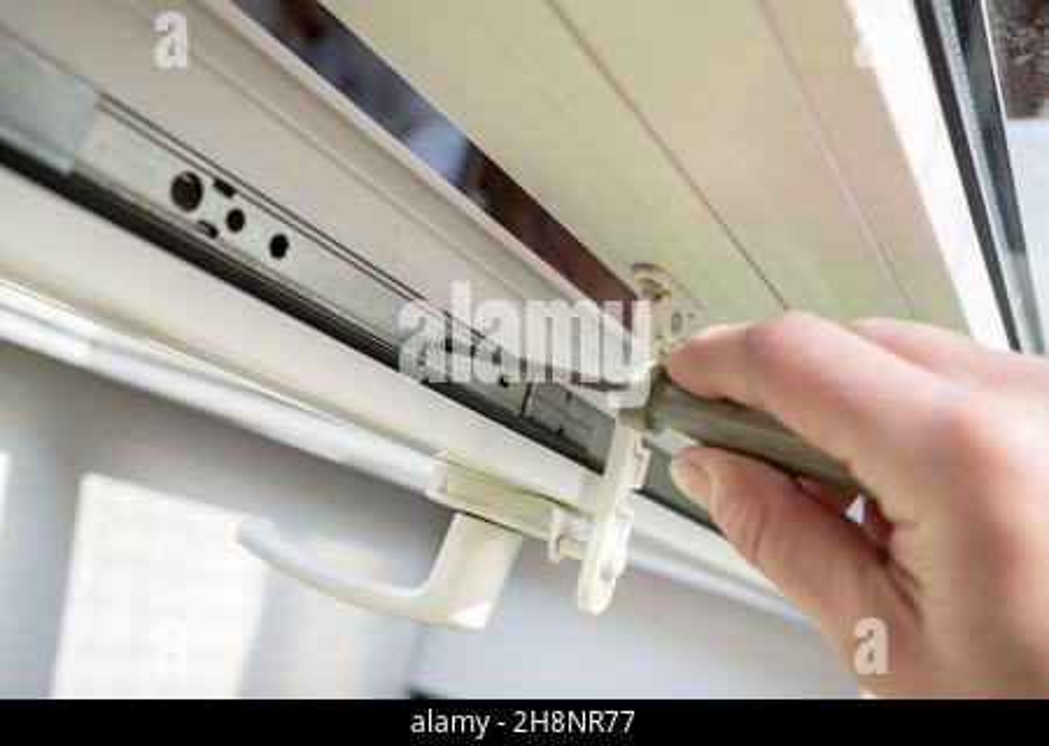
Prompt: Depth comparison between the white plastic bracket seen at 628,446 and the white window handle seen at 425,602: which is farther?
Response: The white window handle is farther.

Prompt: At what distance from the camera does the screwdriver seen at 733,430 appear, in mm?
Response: It's roughly 307 millimetres from the lens.

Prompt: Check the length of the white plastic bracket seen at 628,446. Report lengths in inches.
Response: 4.3 inches end to end.

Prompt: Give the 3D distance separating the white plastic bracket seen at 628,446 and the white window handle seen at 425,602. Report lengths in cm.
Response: I'd say 11.2 centimetres.

